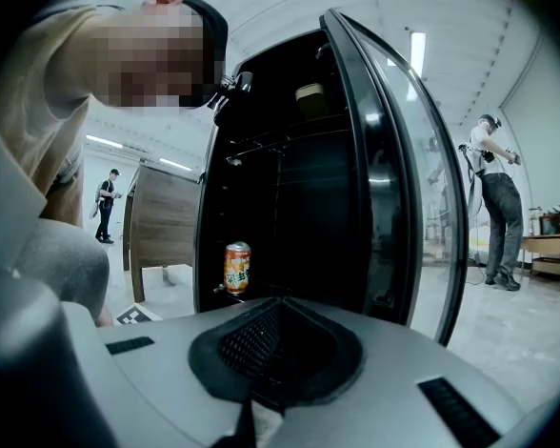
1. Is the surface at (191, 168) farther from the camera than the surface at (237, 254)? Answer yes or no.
yes
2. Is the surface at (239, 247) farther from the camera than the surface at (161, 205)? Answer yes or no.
no
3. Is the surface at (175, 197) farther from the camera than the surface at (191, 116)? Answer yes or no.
no
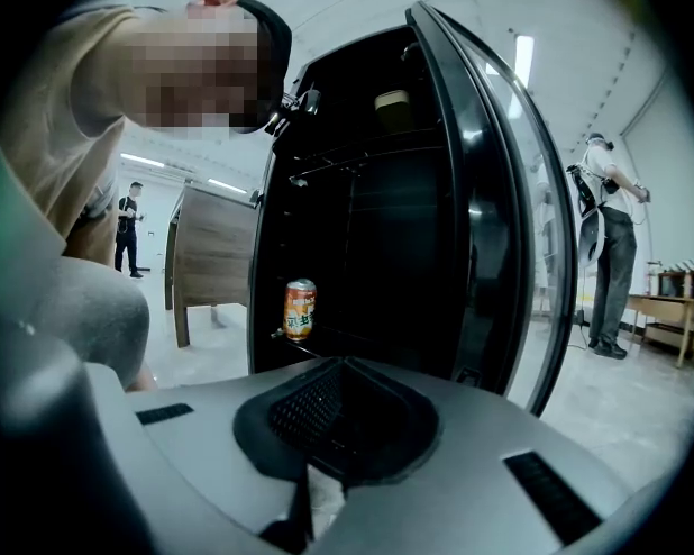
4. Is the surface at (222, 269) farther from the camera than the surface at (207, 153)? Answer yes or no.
no
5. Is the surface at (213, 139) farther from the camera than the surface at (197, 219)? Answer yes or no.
yes
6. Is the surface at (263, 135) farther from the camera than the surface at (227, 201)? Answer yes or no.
yes
